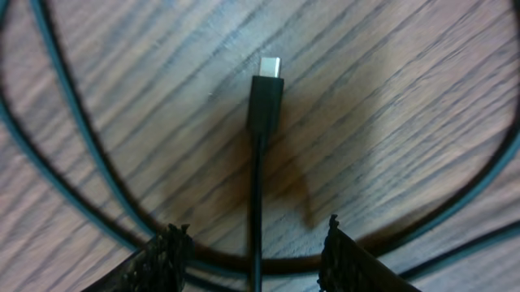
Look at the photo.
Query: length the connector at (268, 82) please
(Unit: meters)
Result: Approximately 0.030 m.
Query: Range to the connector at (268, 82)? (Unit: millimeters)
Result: I'd say 97 mm.
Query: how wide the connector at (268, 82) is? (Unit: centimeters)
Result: About 1.2 cm, judging by the image.
